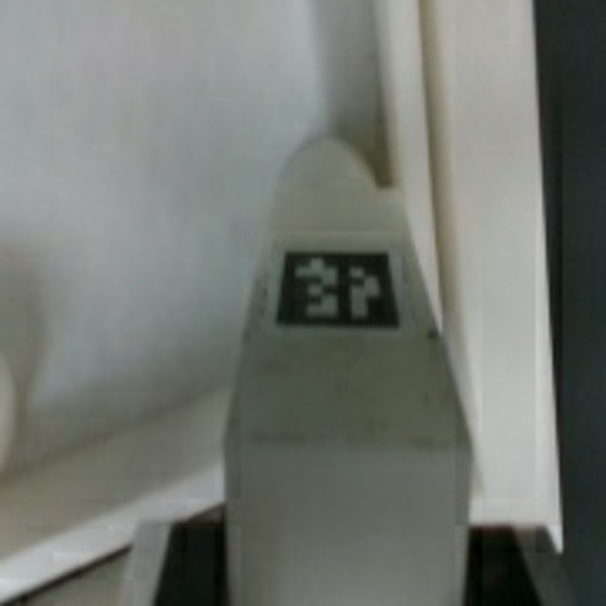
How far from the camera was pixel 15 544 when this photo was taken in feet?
0.504

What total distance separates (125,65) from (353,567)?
0.111 meters

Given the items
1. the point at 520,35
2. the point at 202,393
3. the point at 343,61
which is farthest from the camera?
the point at 202,393

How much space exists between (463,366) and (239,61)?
0.248 feet

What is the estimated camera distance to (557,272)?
0.164 metres

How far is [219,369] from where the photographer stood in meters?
0.166

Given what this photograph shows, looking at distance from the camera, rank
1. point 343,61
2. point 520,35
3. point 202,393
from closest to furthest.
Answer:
point 520,35, point 343,61, point 202,393

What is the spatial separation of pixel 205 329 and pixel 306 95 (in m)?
0.051

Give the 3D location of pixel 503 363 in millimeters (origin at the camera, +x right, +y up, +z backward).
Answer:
(51, -9, -136)

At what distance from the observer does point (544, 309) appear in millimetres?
134

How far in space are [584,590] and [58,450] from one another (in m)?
0.183

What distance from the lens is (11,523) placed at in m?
0.159

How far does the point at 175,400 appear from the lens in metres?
0.168

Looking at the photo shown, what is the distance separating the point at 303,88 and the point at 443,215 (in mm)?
45

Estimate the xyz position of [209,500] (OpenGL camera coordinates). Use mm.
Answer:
(-26, -31, -146)

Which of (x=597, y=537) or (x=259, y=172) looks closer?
(x=259, y=172)

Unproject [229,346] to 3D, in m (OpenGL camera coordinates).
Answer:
(-0.023, -0.008, -0.165)

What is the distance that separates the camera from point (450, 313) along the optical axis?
0.133 metres

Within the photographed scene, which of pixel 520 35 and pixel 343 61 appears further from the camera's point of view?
pixel 343 61

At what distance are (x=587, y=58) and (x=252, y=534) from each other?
0.133 m

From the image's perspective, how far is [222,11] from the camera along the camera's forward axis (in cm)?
14.2

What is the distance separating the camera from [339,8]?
0.469ft

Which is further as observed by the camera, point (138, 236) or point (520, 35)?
point (138, 236)
